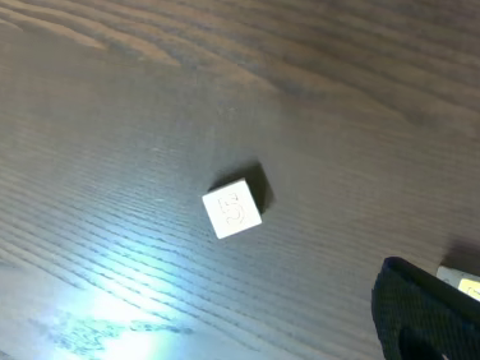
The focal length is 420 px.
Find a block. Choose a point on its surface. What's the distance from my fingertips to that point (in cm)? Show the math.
Where the fingertips would meet: pixel (175, 277), depth ≈ 9.5 cm
Block: pixel (231, 207), depth ≈ 27.1 cm
Forward = object depth - fingertip depth = 27.1 - 9.5 = 17.6 cm
Right of the fingertips ≈ 3.5 cm
Down from the fingertips ≈ 1.6 cm
Straight-line distance = √(forward² + right² + down²) = √(17.6² + 3.5² + 1.6²) = 18.0 cm
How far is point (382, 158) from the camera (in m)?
0.285
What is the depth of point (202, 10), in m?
0.315
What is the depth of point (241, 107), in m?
0.304
